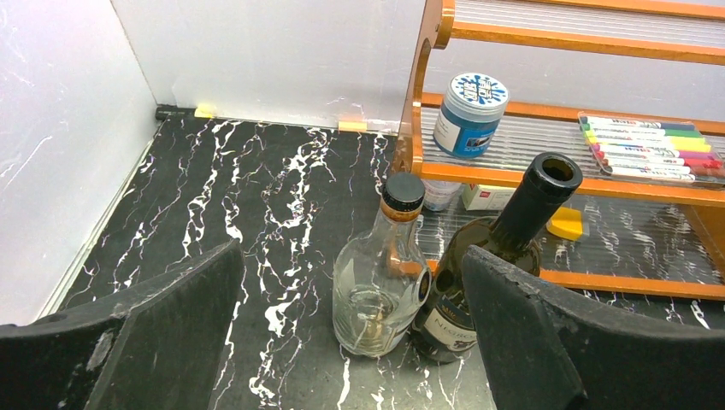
Is the blue-lidded jar neither right of the centre nor in the exact middle of the photo?
no
Assuming x increases rightward, does the blue-lidded jar have a smaller x-coordinate than the image's centre pixel?
no
To hide the part of the small box @ (x=484, y=196), which half of the photo should you cover, the left or right?
right
Facing the same way as the lens, would the small box @ (x=484, y=196) be off to your right or left?
right
On a round trip from its current spot to the dark bottle @ (x=441, y=329) and back, does the gripper's outbound leg head left in the camera view?
no
